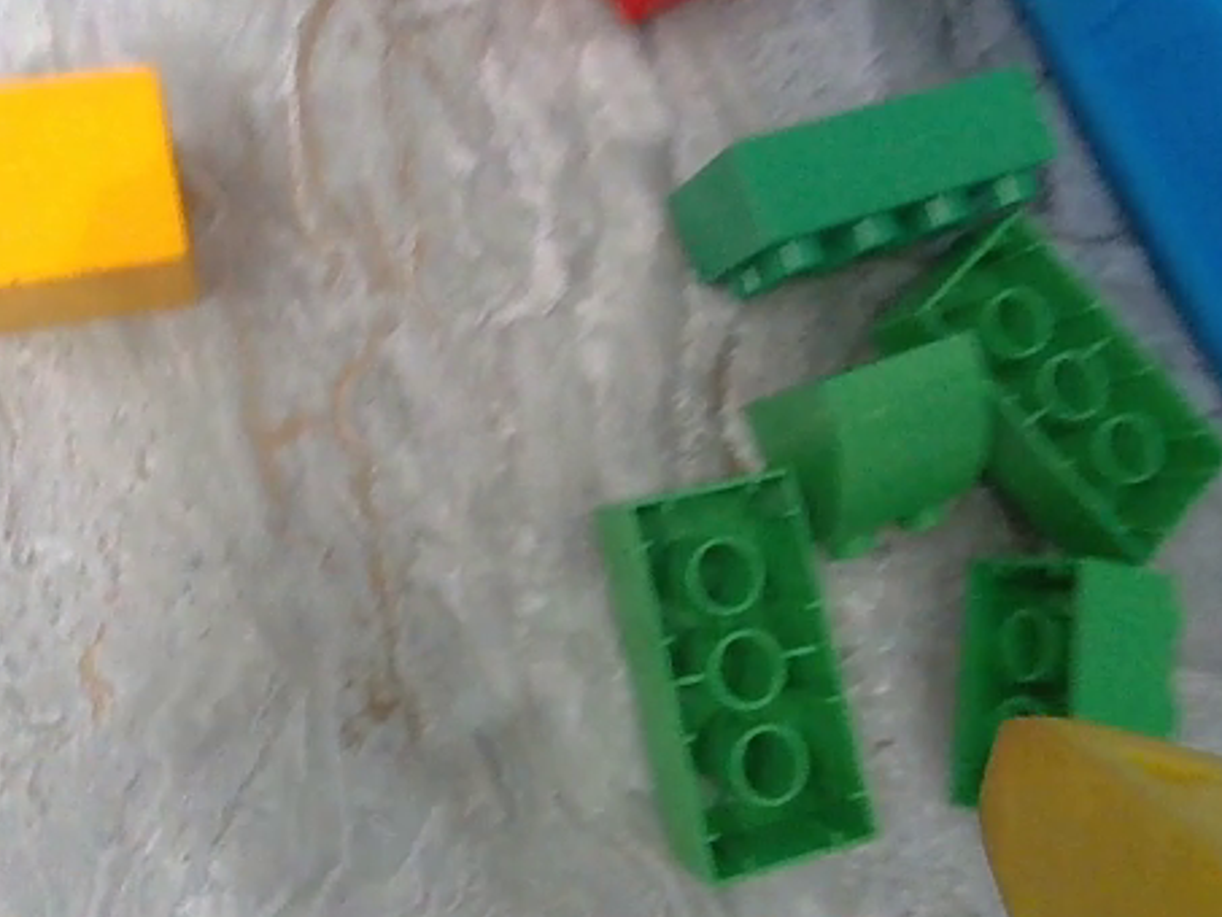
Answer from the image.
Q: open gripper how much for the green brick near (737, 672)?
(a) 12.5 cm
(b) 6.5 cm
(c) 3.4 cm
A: c
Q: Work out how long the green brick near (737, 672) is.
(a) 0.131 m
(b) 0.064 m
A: b
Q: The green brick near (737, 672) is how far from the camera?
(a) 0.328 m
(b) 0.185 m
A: b
